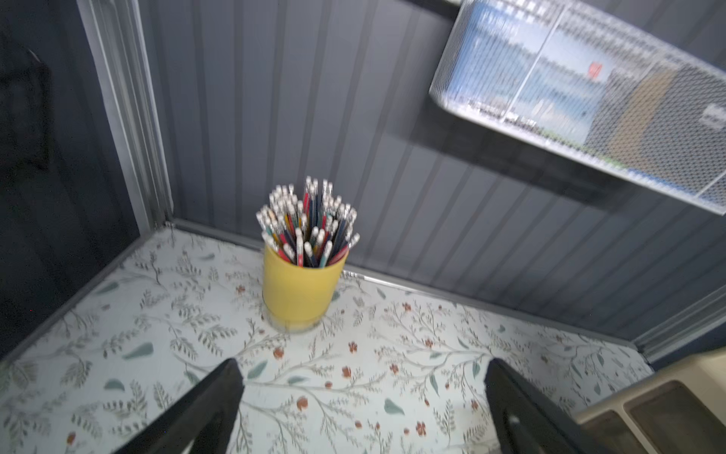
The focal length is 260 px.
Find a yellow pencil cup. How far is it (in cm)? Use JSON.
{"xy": [298, 289], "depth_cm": 32.7}
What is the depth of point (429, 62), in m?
0.340
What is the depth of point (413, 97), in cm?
36.6
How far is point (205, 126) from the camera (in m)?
0.408
